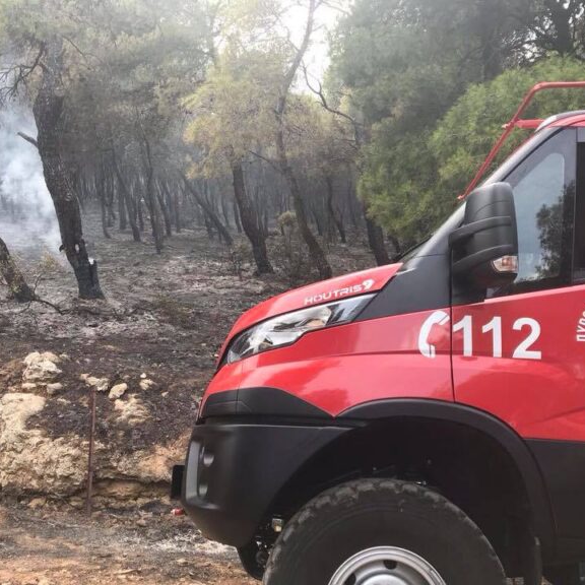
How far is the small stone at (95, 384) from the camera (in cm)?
682.4
